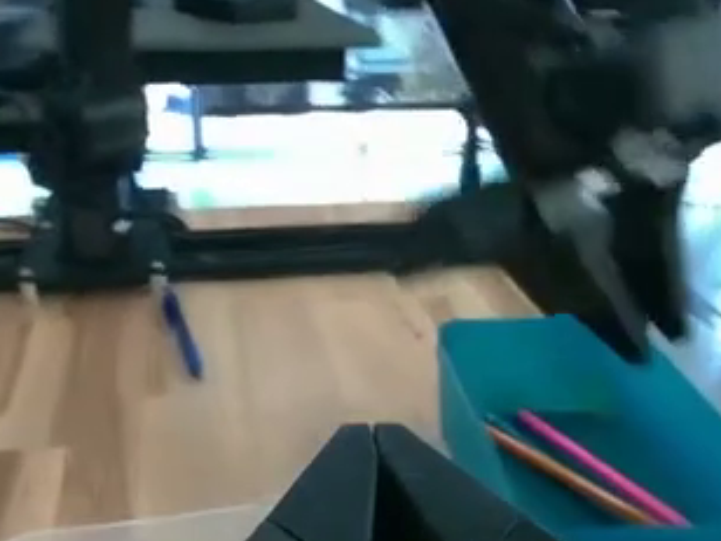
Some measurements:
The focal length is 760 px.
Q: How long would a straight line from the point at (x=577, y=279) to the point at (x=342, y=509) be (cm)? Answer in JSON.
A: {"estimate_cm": 28.2}
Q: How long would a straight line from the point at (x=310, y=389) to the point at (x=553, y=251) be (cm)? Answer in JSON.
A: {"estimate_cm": 23.5}
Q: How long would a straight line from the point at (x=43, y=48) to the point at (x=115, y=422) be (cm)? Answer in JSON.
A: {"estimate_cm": 68.7}
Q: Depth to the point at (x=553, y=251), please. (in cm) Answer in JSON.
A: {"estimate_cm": 33.7}
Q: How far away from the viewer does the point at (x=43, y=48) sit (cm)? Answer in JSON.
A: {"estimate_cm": 97.7}
